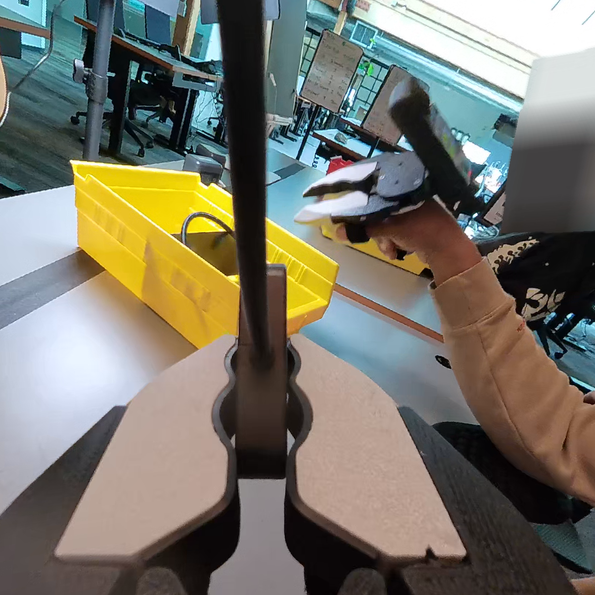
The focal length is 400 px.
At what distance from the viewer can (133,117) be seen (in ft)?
13.352

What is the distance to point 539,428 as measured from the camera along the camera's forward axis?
43.8 centimetres

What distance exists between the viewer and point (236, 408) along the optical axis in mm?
99

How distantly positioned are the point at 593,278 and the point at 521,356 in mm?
893

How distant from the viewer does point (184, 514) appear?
0.062m

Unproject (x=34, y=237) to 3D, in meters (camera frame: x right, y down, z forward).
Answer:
(-0.334, -0.071, 0.497)

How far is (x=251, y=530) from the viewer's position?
0.272m

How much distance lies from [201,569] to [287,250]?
21.03 inches

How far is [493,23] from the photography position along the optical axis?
5.751 metres

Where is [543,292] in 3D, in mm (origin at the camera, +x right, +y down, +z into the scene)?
(651, 6, 1151)

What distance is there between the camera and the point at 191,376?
10.0cm

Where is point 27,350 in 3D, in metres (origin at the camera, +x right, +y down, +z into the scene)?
(-0.243, 0.050, 0.335)

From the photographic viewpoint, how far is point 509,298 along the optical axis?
462 millimetres

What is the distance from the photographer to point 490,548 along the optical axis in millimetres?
61

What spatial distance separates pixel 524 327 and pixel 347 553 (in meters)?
0.474
